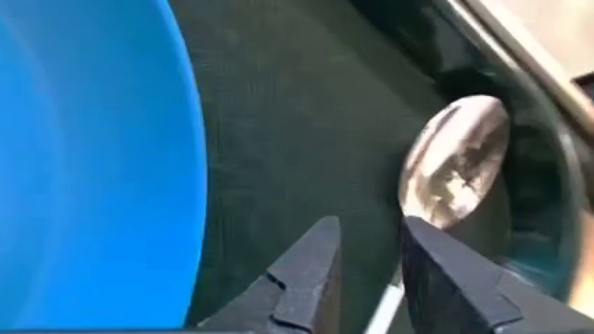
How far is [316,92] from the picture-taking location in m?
0.163

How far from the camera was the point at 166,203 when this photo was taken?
125mm

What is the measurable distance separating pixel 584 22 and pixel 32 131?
1682mm

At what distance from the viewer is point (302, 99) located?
6.35 inches

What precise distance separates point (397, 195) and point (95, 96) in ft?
0.344

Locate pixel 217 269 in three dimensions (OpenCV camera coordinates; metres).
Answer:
(-0.025, 0.032, 0.146)

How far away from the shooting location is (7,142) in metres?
0.128

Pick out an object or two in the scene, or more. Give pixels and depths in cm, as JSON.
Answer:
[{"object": "oval bowl", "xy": [452, 173], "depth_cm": 16.1}]

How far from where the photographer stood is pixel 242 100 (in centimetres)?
15.5

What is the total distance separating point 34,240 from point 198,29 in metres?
0.080

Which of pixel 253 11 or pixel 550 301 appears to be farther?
pixel 253 11

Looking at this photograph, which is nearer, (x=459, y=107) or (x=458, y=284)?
(x=458, y=284)

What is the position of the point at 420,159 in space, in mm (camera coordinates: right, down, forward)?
(44, -3, 157)

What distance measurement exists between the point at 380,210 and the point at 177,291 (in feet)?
0.255

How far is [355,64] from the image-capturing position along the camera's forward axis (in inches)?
6.63

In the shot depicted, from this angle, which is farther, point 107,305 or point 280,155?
point 280,155

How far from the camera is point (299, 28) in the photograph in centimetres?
16.4

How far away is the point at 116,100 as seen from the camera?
0.428 ft
